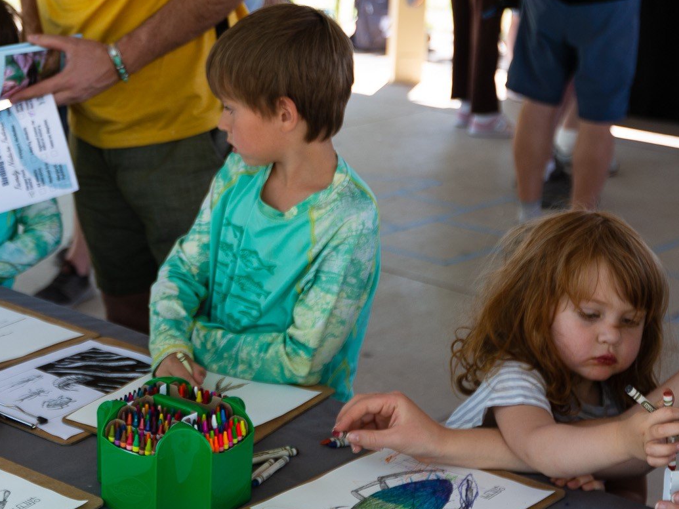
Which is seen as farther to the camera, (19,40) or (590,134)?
(590,134)

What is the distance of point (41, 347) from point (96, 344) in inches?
3.5

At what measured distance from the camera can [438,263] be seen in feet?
16.2

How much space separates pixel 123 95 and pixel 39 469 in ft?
3.65

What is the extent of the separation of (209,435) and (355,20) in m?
8.45

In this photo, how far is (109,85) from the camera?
2420 mm

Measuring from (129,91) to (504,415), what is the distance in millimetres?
1159

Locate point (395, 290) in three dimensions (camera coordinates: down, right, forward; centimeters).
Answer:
(13, 20, 463)

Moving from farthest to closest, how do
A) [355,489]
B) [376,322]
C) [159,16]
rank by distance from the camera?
[376,322]
[159,16]
[355,489]

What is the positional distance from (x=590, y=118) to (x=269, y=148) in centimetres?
312

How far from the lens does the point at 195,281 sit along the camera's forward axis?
2.15m

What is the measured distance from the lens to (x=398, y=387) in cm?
374

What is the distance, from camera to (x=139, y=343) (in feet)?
6.74

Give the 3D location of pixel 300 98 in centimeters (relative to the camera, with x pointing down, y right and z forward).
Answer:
(-25, -6, 198)

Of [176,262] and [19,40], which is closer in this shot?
[176,262]

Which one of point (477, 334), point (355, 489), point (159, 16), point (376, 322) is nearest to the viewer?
point (355, 489)

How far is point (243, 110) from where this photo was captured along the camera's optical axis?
1.99 m

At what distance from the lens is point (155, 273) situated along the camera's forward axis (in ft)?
9.21

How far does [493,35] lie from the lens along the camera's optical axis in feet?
21.9

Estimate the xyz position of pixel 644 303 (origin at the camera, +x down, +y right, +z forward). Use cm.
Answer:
(6, 42, 184)

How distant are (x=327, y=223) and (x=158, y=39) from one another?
0.62 meters

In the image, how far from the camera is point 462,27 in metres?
7.07

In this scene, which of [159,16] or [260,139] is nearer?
[260,139]
